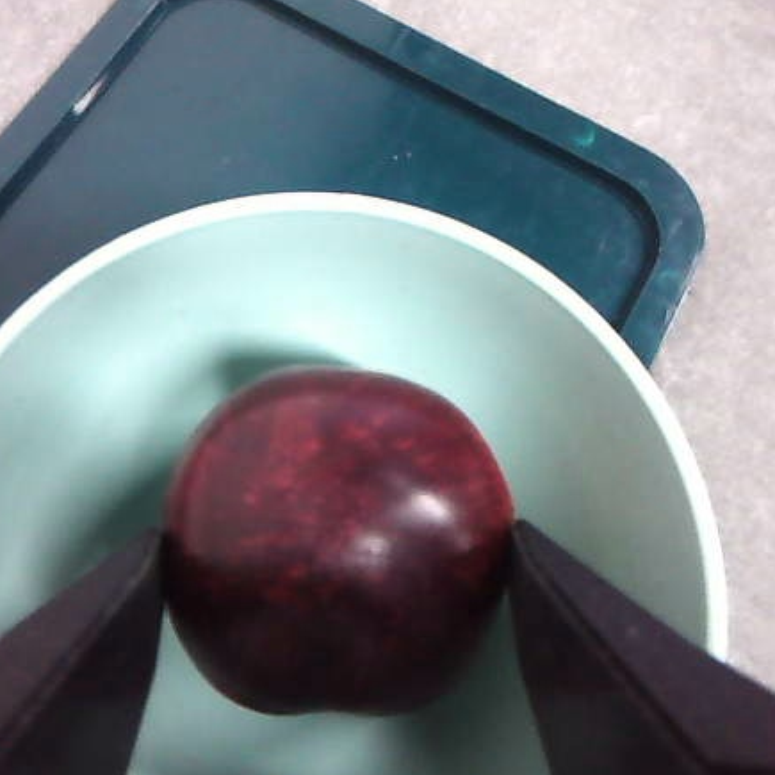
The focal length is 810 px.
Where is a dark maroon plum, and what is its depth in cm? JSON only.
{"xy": [339, 503], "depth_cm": 10.8}
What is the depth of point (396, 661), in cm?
10.7
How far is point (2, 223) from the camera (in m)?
0.197
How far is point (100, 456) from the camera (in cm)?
16.0
